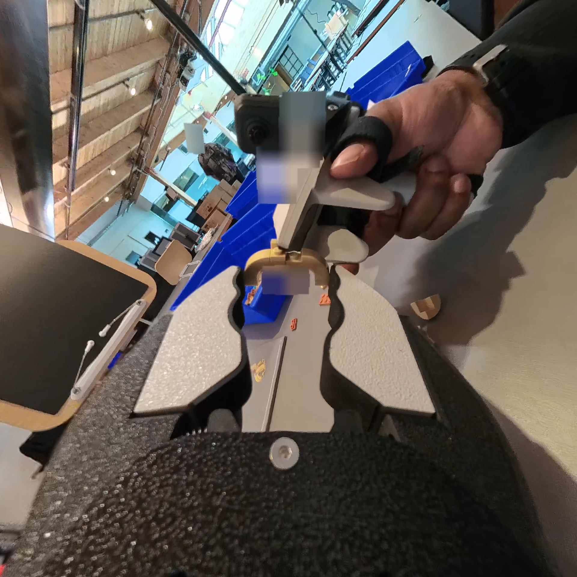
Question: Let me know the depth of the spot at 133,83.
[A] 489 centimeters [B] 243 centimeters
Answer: A

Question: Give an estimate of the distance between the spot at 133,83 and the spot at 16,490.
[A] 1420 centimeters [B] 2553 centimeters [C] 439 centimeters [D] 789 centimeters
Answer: D

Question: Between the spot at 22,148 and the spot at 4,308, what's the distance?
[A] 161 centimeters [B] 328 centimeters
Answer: B

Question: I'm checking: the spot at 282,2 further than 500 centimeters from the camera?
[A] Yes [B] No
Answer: B

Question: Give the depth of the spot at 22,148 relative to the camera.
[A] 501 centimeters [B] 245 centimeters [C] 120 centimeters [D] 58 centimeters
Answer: B

